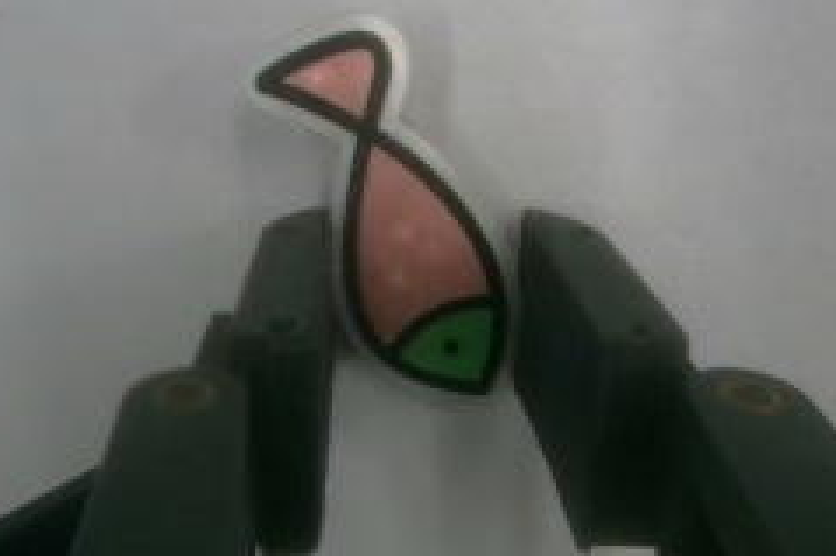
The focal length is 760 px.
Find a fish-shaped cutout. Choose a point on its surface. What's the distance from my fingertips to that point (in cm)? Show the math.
Where the fingertips would meet: at (419, 264), depth ≈ 11.2 cm
Fish-shaped cutout: at (418, 278), depth ≈ 8.7 cm
Ahead = object depth - fingertip depth = 8.7 - 11.2 = -2.5 cm
Right of the fingertips ≈ -0.2 cm
Down from the fingertips ≈ 0.0 cm
Straight-line distance = √(ahead² + right² + down²) = √((-2.5)² + (-0.2)² + 0.0²) = 2.5 cm
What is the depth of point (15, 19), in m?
0.106
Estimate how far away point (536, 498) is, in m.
0.115
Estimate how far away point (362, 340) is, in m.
0.090
